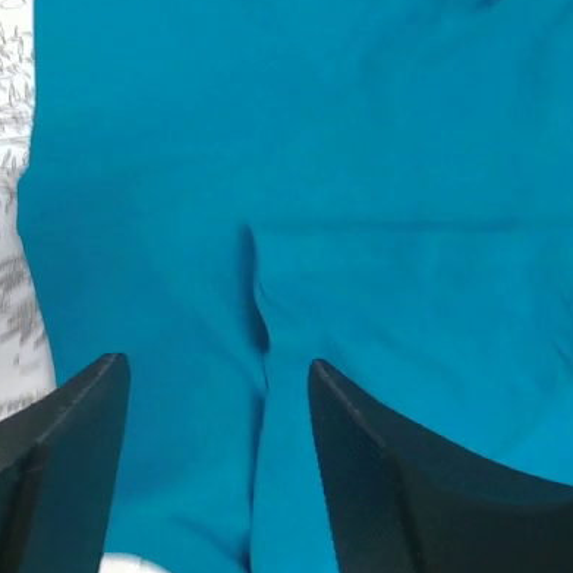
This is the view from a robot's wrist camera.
Forward gap along the gripper's axis between gripper tips and the teal cloth at pixel (232, 88)?
[A] 3.7 in
[B] 2.6 in
[C] 5.3 in
[D] 1.8 in

[C] 5.3 in

